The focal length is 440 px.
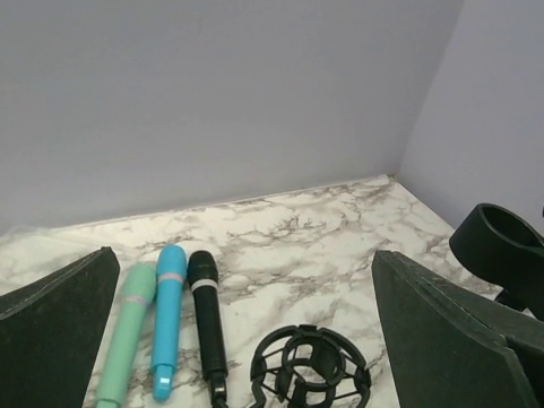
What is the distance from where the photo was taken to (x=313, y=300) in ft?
2.24

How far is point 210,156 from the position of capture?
783mm

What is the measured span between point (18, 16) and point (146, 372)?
455mm

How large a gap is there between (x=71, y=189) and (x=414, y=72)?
690mm

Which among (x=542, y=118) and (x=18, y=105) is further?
(x=542, y=118)

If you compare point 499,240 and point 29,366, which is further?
point 499,240

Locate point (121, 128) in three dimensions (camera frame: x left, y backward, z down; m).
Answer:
(0.229, -0.670, -0.115)

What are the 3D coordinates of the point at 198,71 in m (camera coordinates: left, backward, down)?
(0.113, -0.677, -0.202)

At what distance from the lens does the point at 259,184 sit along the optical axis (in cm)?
88.1

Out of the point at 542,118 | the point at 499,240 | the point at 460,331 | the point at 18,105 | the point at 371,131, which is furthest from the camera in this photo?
the point at 371,131

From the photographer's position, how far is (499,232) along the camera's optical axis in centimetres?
32.7

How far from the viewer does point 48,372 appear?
10.1cm

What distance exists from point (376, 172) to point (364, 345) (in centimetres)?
51.2

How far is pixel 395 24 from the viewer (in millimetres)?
808

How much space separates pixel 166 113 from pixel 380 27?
414 millimetres

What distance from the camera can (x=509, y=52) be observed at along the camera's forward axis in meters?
0.80

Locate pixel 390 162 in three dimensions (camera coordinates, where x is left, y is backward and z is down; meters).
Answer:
(-0.280, -1.050, -0.099)

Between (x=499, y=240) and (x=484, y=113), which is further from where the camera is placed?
(x=484, y=113)

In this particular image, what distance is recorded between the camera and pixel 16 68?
21.78 inches

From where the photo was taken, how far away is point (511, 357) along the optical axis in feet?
0.22

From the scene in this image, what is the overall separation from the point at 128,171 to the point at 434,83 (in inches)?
26.02

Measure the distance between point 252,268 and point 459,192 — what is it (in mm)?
503

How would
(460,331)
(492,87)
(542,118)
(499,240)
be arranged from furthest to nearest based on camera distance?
(492,87)
(542,118)
(499,240)
(460,331)
